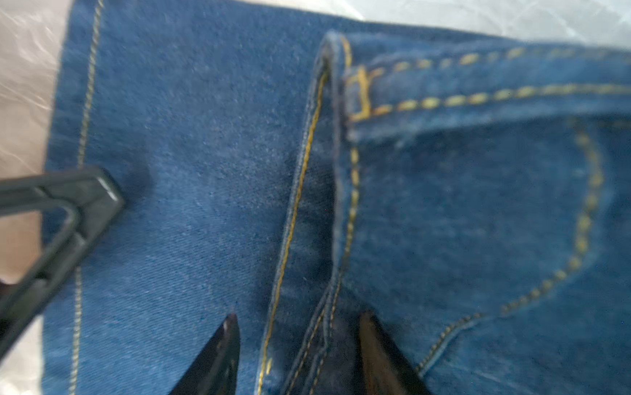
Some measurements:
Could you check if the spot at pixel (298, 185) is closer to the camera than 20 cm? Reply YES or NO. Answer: YES
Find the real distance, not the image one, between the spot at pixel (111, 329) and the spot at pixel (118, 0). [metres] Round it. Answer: 0.16 m
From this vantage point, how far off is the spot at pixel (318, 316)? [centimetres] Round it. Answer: 11 cm
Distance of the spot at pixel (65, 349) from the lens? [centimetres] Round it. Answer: 13 cm
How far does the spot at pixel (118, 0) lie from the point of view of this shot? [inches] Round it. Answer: 5 in
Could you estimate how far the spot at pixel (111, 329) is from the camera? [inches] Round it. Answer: 5 in
